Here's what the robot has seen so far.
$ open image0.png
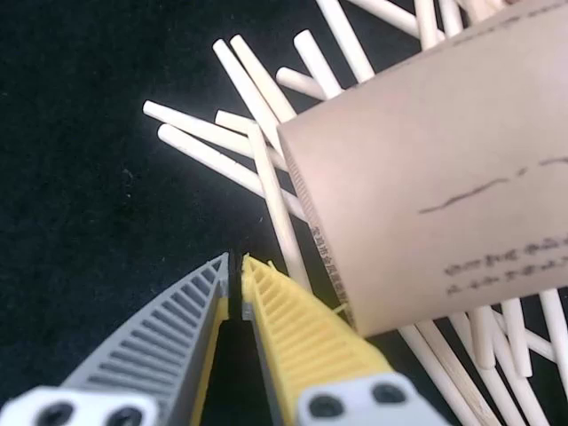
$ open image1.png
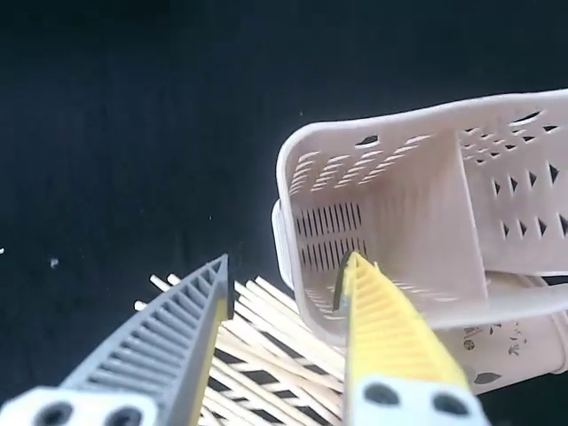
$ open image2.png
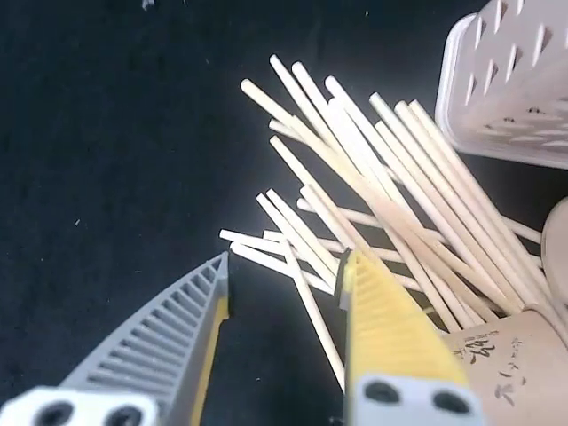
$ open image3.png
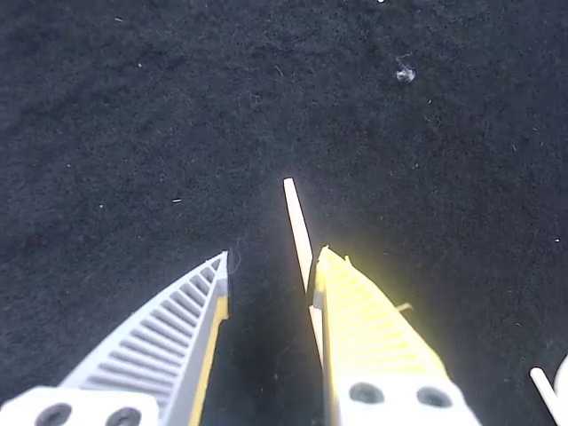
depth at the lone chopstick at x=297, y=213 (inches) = 6.3
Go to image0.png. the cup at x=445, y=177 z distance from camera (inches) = 3.0
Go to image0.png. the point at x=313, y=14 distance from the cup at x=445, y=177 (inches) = 3.5
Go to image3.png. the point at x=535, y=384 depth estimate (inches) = 7.1
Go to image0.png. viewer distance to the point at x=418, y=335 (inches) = 5.2
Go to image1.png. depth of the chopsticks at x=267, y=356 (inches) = 10.7
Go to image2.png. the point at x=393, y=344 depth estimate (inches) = 3.7
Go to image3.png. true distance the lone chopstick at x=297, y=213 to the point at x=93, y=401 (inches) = 4.0
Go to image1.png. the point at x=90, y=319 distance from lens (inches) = 11.1
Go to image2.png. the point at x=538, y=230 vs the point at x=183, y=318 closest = point at x=183, y=318
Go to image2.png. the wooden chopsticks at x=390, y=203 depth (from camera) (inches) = 7.8
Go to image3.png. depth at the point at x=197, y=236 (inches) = 5.8
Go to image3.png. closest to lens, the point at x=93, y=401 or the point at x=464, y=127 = point at x=93, y=401
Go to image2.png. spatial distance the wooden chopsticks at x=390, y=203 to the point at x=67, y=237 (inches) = 6.4
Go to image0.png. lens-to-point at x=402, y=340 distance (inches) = 5.4
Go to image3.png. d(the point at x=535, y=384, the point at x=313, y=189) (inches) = 5.3
